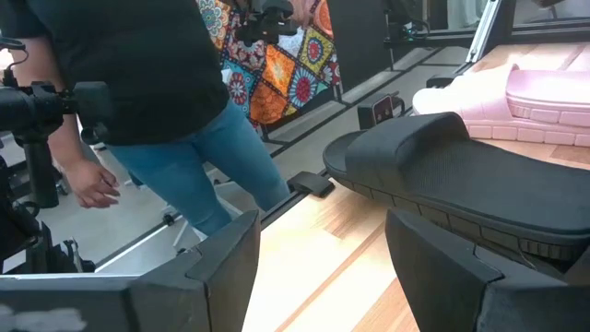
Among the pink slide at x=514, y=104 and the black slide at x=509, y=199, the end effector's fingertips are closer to the black slide.
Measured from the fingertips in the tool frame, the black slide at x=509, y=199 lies 5.5 inches right, 1.5 inches down and 3.6 inches forward.
